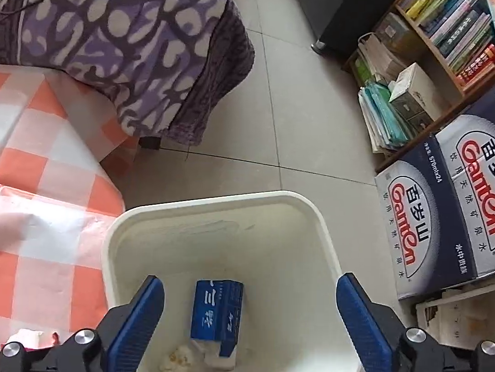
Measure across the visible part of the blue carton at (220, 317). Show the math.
Actual size ≈ 7.8 cm
Opposite edges: (192, 314), (240, 320)
Size in pixels = √((240 - 192)² + (320 - 314)²) = 48 px
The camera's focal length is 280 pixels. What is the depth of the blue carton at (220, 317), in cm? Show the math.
Distance = focal length · actual size / size in pixels = 280 · 7.8 / 48 = 45.5 cm
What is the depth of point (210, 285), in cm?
44.5
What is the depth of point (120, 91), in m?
0.330
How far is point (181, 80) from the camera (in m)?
0.331
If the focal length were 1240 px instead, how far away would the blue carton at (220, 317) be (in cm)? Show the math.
Distance = focal length · actual size / size in pixels = 1240 · 7.8 / 48 = 201.5 cm
